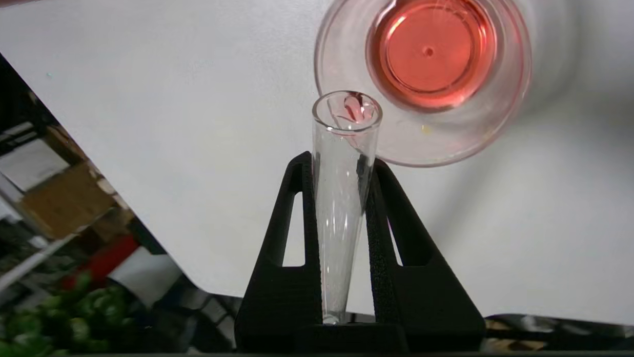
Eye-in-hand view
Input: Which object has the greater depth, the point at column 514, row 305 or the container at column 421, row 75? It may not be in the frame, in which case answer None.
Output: point at column 514, row 305
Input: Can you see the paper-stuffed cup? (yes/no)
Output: No
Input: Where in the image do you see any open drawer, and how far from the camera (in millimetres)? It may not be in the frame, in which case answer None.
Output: None
